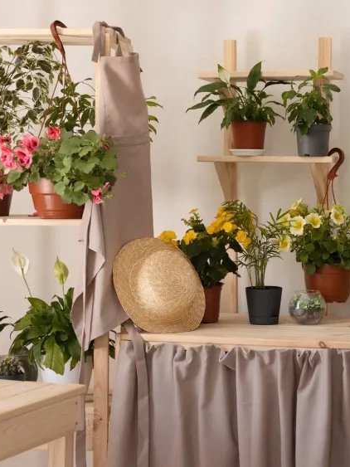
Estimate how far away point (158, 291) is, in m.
2.56
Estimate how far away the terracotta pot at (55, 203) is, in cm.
257.0
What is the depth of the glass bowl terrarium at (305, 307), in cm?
272.3
